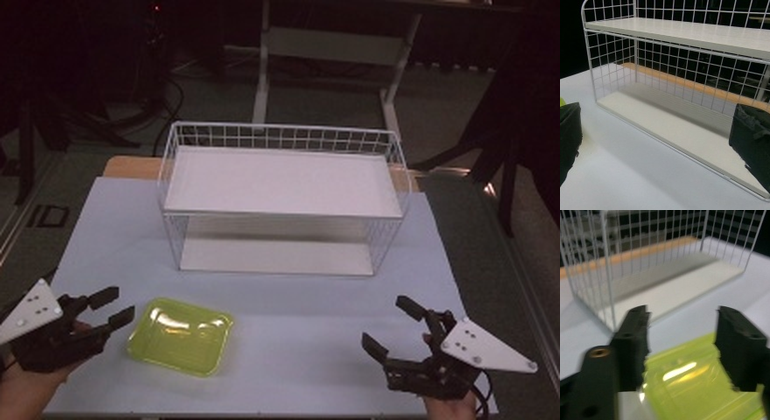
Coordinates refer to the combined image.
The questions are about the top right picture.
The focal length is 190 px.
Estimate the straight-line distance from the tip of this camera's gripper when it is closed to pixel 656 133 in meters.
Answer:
0.269

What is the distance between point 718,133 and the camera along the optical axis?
38.9 cm

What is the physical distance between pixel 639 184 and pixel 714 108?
272mm

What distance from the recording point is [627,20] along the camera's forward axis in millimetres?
454

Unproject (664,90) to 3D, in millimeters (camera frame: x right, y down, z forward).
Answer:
(-3, -41, 542)

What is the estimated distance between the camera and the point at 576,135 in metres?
0.085

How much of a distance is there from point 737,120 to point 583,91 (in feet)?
1.706

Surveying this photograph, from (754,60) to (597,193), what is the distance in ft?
0.896

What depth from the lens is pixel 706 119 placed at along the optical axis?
0.429 metres

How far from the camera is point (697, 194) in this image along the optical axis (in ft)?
0.938

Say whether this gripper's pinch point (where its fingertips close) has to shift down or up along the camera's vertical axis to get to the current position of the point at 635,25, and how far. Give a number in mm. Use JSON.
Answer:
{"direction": "up", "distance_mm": 167}

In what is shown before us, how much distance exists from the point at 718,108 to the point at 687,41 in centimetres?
24.6

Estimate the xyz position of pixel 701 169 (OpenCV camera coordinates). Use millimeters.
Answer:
(59, 107, 328)

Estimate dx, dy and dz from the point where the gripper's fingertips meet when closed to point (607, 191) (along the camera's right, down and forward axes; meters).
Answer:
(-0.077, 0.120, 0.160)

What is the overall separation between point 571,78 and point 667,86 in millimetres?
330

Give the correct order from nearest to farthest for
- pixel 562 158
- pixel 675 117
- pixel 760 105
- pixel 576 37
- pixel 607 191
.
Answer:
pixel 562 158 → pixel 607 191 → pixel 675 117 → pixel 760 105 → pixel 576 37

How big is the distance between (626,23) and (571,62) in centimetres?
60.3

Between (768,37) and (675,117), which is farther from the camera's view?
(675,117)

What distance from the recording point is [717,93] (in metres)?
0.547

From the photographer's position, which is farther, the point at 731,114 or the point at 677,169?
the point at 731,114

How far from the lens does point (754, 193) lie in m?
0.294

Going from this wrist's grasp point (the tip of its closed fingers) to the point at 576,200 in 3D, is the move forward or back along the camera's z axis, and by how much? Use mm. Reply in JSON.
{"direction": "forward", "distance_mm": 142}

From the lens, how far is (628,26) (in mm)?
366

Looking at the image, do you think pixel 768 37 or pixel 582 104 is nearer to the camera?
pixel 768 37

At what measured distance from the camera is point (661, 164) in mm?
329

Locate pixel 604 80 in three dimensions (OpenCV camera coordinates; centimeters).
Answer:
(-20.0, -8.4, 61.3)

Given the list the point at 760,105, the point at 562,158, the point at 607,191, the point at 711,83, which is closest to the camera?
the point at 562,158
